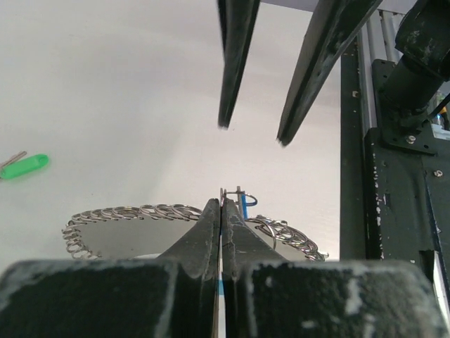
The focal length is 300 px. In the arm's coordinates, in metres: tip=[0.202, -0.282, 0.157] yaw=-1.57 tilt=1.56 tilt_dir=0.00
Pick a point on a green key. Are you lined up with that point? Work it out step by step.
Green key: pixel (22, 167)
Going straight down, the gripper lands at: (212, 296)
Gap right in the image ≈ -0.209 m
Gap up in the image ≈ 0.126 m
Image right, in the arm's axes = (cos(yaw), sin(yaw)) = (cos(-1.57), sin(-1.57)) = (0.001, -1.000)
Image up, in the arm's axes = (-sin(yaw), cos(yaw)) = (1.000, 0.001)
Move = gap right × image right + gap up × image up = -0.209 × (0.001, -1.000) + 0.126 × (1.000, 0.001) = (0.126, 0.209) m
Target = tip + move = (0.202, -0.282) + (0.126, 0.209) = (0.328, -0.073) m
Length of the move = √(0.126² + 0.209²) = 0.244 m
Lined up (within 0.02 m)? 0.244 ≥ 0.02, so no
